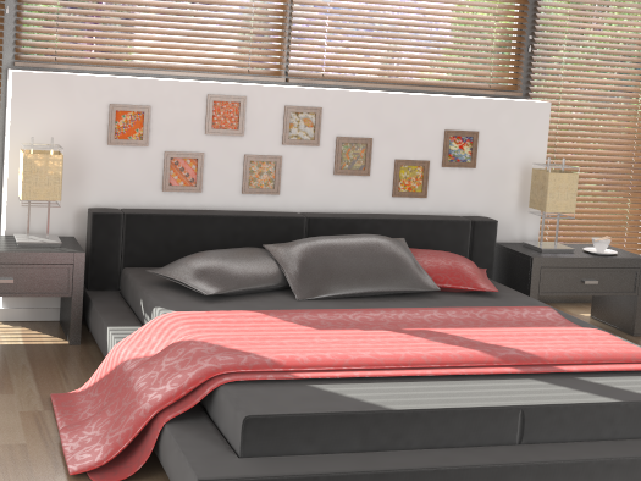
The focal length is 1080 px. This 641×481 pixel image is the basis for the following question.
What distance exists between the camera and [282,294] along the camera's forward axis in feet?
15.8

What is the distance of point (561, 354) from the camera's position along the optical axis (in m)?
4.01

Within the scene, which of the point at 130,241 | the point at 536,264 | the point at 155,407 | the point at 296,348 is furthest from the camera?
the point at 536,264

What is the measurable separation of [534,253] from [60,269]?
2452 millimetres

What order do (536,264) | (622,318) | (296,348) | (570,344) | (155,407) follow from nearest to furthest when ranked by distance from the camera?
(155,407) < (296,348) < (570,344) < (536,264) < (622,318)

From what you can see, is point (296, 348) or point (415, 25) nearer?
point (296, 348)

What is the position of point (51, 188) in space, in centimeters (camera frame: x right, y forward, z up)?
(-122, 485, 23)

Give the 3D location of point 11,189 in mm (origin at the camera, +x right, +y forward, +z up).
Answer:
(-1469, 5079, 239)

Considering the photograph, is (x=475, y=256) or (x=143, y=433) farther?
(x=475, y=256)

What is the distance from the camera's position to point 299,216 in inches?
213

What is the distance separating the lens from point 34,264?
4744 millimetres

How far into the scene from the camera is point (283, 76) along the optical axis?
5.76m

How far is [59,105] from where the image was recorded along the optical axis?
5.08m

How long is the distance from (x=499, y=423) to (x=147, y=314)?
1.67 meters

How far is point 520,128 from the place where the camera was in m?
5.96

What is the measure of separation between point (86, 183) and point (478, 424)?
251 centimetres

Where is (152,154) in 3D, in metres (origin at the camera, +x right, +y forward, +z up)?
(-0.83, 5.28, 0.42)

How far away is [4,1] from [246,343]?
8.04 ft

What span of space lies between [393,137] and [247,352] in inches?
91.4

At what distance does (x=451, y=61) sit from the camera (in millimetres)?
6115

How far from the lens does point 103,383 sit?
4038 millimetres

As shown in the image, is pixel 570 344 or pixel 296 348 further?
pixel 570 344

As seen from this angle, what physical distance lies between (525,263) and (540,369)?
1844 mm
